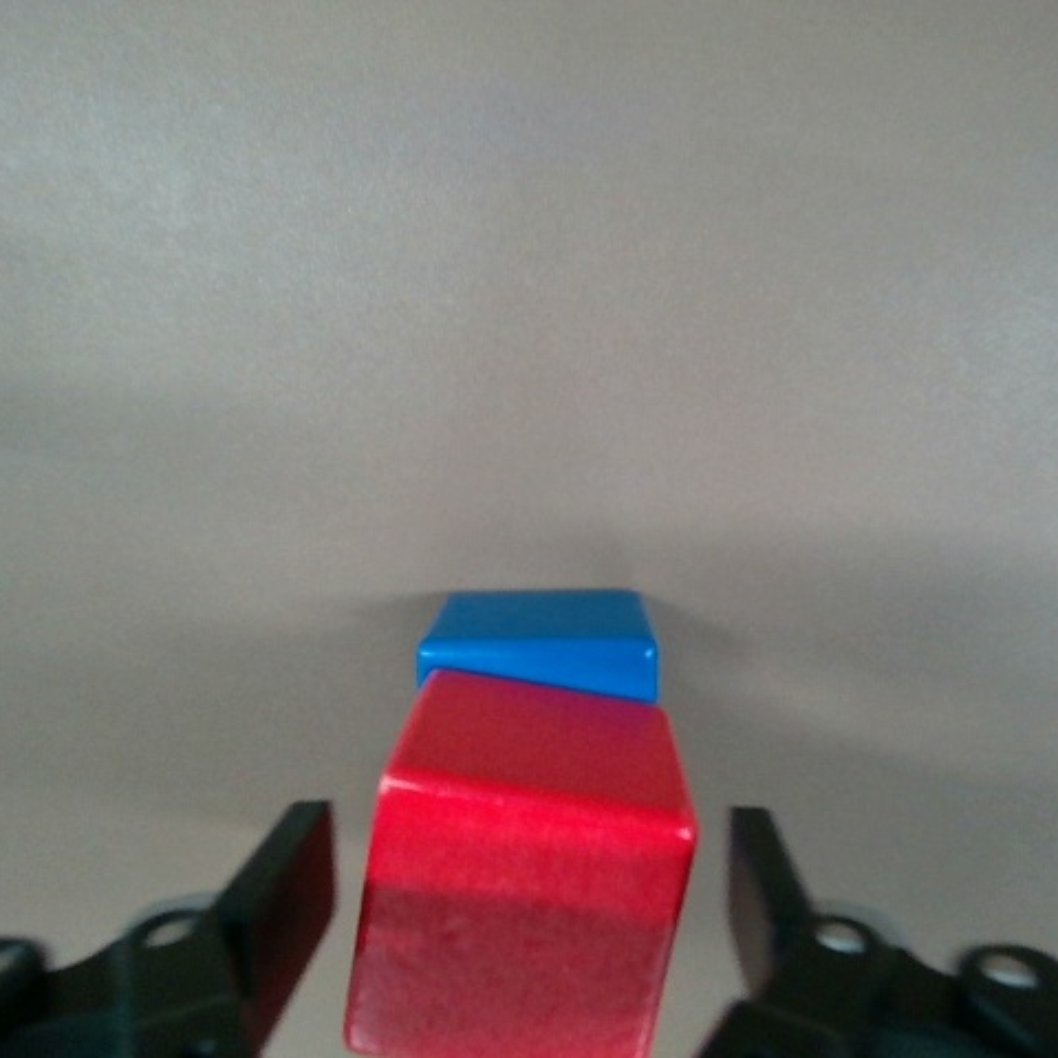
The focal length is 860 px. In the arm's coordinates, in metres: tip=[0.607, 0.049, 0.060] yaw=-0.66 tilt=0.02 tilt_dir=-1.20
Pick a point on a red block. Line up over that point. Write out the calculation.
Red block: at (525, 884)
Where the gripper would land: (537, 842)
Gap right in the picture ~ 0.000 m
Gap up in the picture ~ 0.011 m, ignoring height (the point only appears below the landing spot because of the viewpoint)
Picture right, in the arm's axes = (cos(yaw), sin(yaw)) = (cos(-0.66), sin(-0.66)) = (0.790, -0.613)
Picture up, in the arm's axes = (-sin(yaw), cos(yaw)) = (0.613, 0.790)
Move = gap right * picture right + gap up * picture up = 0.000 * (0.790, -0.613) + 0.011 * (0.613, 0.790) = (0.007, 0.009) m
New position = tip + move = (0.607, 0.049) + (0.007, 0.009) = (0.614, 0.058) m
Length of the move = sqrt(0.007**2 + 0.009**2) = 0.011 m
Lined up already (within 0.02 m)? 0.011 < 0.02, so yes
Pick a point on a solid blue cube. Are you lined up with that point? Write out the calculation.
Solid blue cube: at (541, 640)
Where the gripper would land: (537, 842)
Gap right in the picture ~ 0.001 m
Gap up in the picture ~ 0.036 m
Picture right, in the arm's axes = (cos(yaw), sin(yaw)) = (cos(-0.66), sin(-0.66)) = (0.790, -0.613)
Picture up, in the arm's axes = (-sin(yaw), cos(yaw)) = (0.613, 0.790)
Move = gap right * picture right + gap up * picture up = 0.001 * (0.790, -0.613) + 0.036 * (0.613, 0.790) = (0.023, 0.028) m
New position = tip + move = (0.607, 0.049) + (0.023, 0.028) = (0.630, 0.077) m
Length of the move = sqrt(0.023**2 + 0.028**2) = 0.036 m
Lined up (within 0.02 m)? 0.036 >= 0.02, so no
